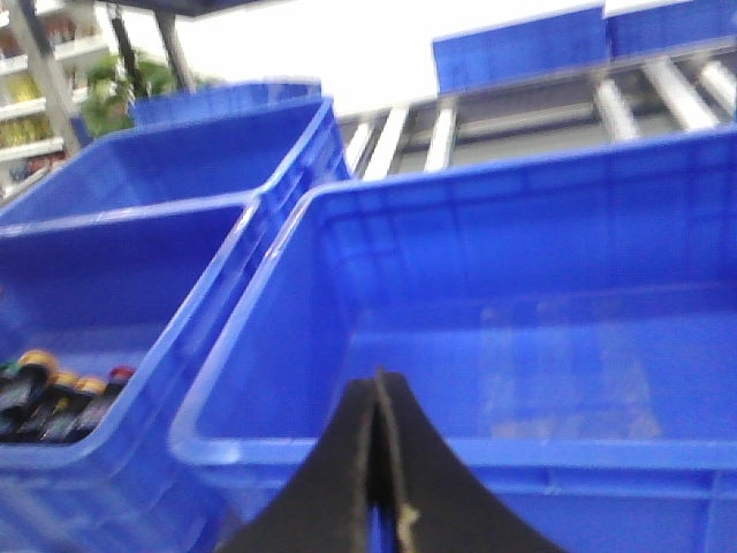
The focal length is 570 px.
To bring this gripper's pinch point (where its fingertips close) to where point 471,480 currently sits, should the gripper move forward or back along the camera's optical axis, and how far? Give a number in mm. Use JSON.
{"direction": "back", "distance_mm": 40}

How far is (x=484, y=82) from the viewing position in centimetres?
148.5

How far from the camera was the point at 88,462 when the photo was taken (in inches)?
13.67

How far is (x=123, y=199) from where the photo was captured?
0.981 meters

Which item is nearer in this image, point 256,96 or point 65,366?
point 65,366

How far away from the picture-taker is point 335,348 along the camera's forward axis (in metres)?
0.571

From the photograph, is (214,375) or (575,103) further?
(575,103)

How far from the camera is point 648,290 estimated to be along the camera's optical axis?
558 mm

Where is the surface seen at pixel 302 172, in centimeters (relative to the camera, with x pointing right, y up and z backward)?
(-7.6, 11.1, -68.9)

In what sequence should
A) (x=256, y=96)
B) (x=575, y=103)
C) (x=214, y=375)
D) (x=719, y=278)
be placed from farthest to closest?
(x=256, y=96), (x=575, y=103), (x=719, y=278), (x=214, y=375)

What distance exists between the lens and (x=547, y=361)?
0.527m

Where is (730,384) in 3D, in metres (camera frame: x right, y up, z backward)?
(0.293, -0.097, -0.458)

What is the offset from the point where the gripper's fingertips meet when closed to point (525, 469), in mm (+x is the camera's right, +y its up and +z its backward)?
(74, -67, -157)

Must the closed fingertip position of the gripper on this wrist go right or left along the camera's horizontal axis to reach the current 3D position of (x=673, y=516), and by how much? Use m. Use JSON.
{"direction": "right", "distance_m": 0.143}

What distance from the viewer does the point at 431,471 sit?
7.8cm

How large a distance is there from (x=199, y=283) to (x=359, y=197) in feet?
0.582

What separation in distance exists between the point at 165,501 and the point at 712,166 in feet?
1.644

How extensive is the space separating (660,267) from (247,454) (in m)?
0.428

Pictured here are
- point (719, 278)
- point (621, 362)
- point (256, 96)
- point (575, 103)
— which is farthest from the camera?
point (256, 96)

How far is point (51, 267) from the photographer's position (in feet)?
2.314

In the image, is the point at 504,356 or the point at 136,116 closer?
the point at 504,356

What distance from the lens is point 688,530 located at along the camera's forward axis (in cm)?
27.4

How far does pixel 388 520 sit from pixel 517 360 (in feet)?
1.535

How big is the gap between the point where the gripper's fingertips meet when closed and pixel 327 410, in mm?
431

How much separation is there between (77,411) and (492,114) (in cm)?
91.1

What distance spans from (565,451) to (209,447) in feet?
0.619

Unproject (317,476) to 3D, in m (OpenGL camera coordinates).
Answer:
(-0.007, -0.029, -0.078)
